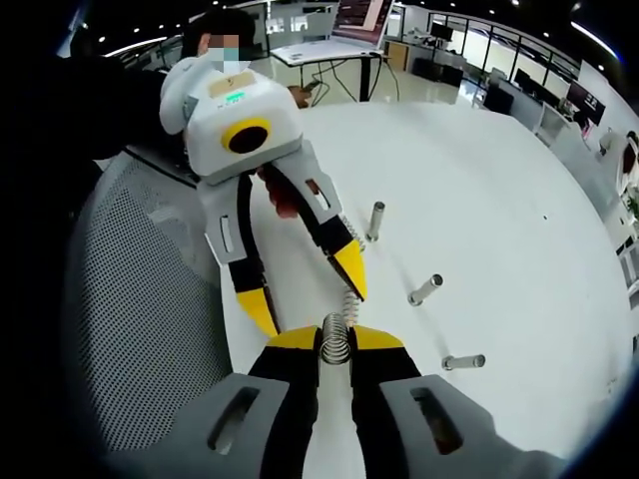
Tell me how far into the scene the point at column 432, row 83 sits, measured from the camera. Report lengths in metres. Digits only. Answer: 2.99
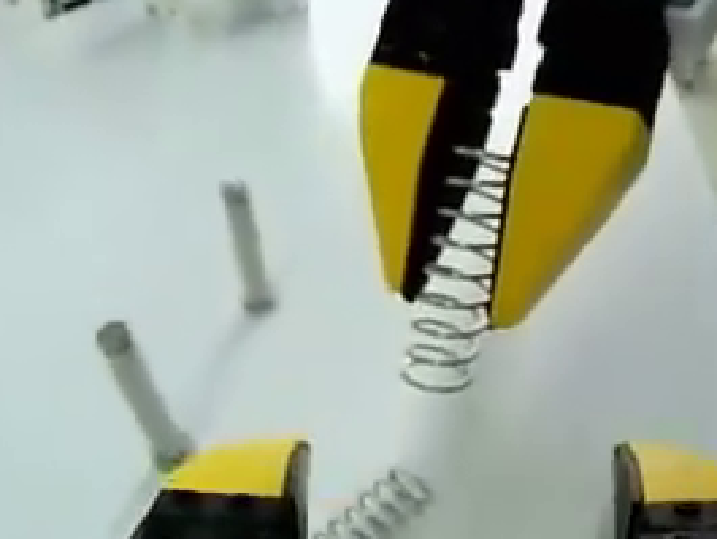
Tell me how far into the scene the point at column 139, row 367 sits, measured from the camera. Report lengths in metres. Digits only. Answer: 0.16
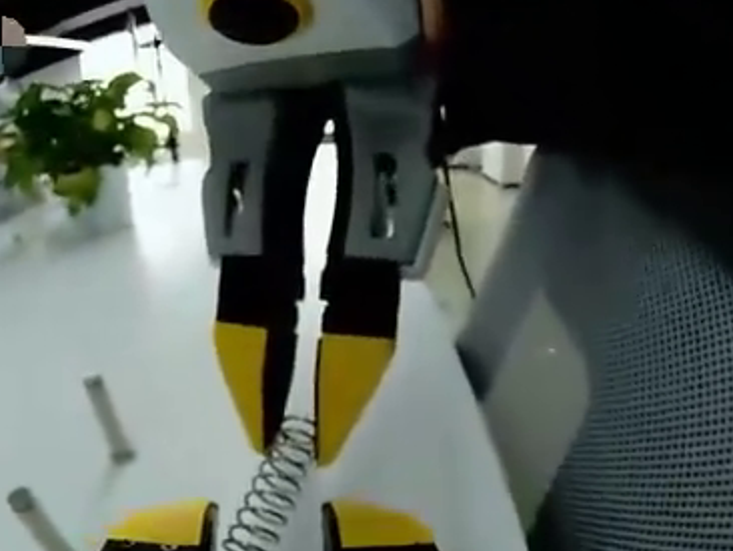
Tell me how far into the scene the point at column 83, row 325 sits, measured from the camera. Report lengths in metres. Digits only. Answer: 0.35
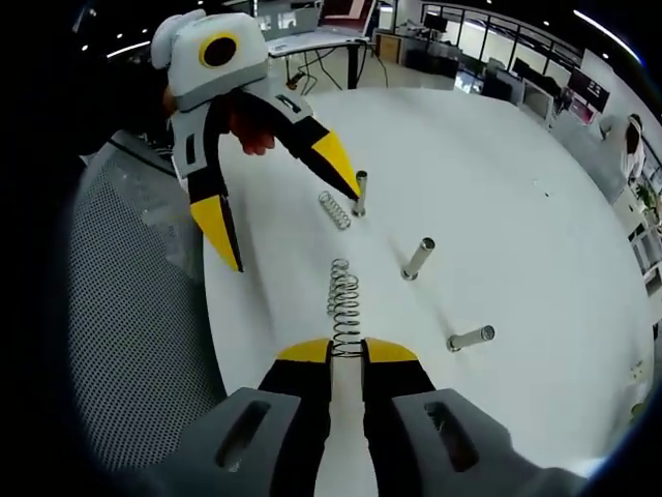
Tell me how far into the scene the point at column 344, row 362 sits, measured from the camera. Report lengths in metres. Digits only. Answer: 0.17
